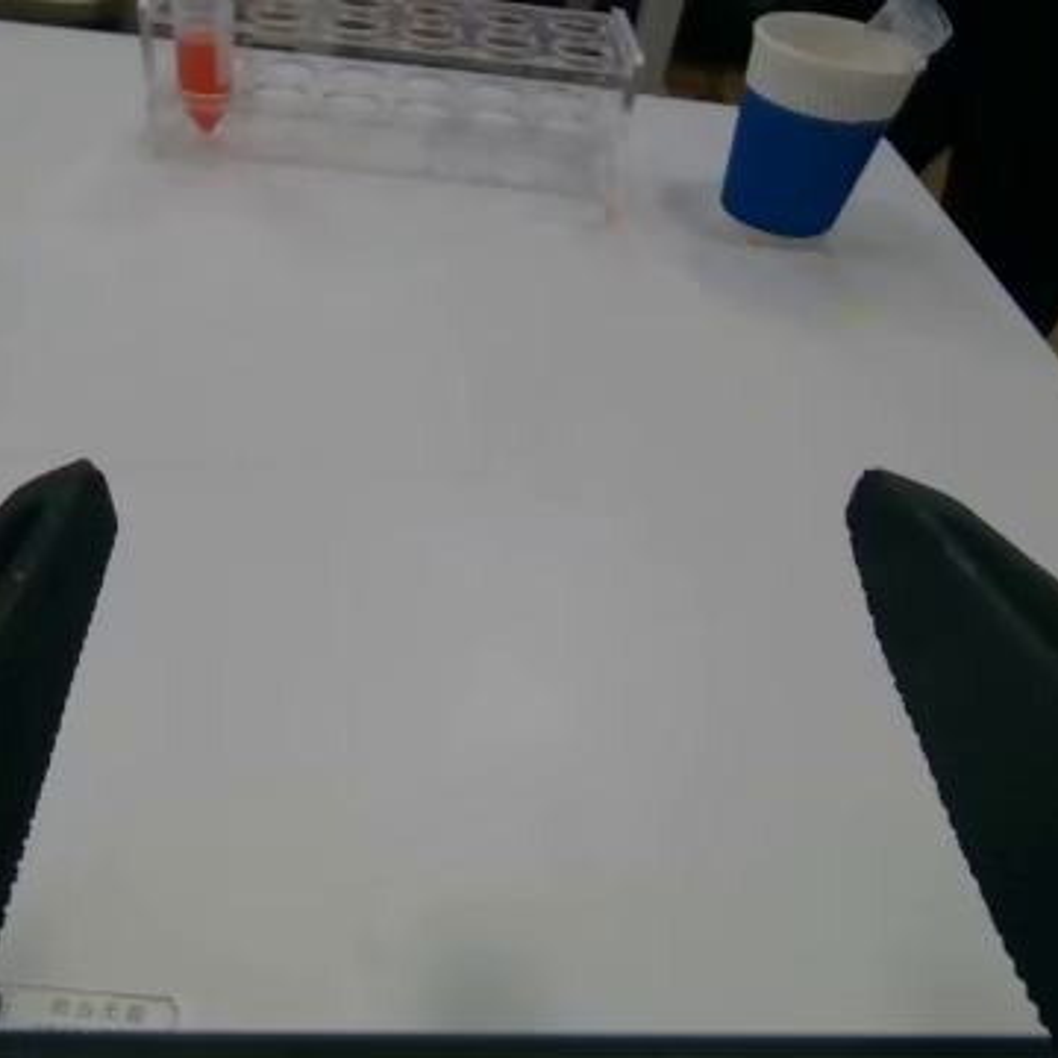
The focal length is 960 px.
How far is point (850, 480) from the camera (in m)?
0.354
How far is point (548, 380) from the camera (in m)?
0.382
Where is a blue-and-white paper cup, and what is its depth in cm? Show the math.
Position in the image: (833, 77)
Edge pixels: (741, 113), (876, 140)
Size in pixels = sqrt((876 - 741)^2 + (140 - 113)^2) = 138 px
True size: about 6.2 cm
Depth = focal length * true size / size in pixels = 960 * 6.2 / 138 = 43.1 cm
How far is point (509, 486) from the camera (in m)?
0.335
